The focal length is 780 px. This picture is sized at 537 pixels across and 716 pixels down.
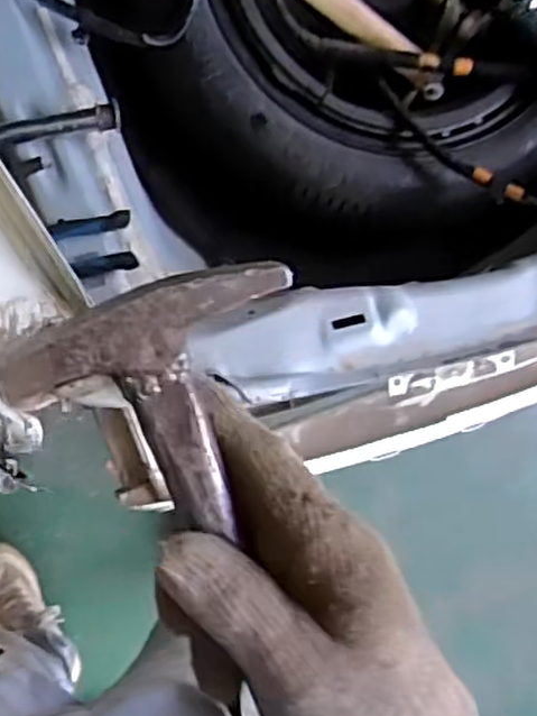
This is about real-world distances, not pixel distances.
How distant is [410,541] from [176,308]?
1.532 metres

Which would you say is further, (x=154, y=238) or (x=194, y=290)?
(x=154, y=238)

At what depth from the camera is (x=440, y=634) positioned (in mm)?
1682

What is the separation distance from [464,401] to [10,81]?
57.2 cm

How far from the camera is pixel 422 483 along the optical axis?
1.625 meters

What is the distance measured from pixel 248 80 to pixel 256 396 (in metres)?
0.393

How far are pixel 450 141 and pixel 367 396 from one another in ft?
0.936

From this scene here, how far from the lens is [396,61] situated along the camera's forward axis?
0.922 metres

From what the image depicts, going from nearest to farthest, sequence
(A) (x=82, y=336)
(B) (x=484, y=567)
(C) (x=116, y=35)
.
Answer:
(A) (x=82, y=336), (C) (x=116, y=35), (B) (x=484, y=567)

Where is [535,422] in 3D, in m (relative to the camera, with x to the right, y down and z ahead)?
(0.484, 0.131, 1.565)

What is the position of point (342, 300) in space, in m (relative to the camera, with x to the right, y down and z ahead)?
(0.054, -0.042, 0.646)

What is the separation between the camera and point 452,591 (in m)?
1.669

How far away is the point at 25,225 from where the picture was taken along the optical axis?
0.962 feet

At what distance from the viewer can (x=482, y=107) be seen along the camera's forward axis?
3.054 ft

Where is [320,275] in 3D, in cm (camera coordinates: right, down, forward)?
(5.1, -8.6, 91.2)

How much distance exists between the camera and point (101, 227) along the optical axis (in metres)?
0.759

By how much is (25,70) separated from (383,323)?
0.433 metres

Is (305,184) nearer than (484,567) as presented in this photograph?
Yes

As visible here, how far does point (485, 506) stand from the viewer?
162.4cm

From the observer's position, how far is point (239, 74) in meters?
0.830

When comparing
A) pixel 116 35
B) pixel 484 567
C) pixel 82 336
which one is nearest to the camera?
pixel 82 336

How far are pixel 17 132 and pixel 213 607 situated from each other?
0.617 meters
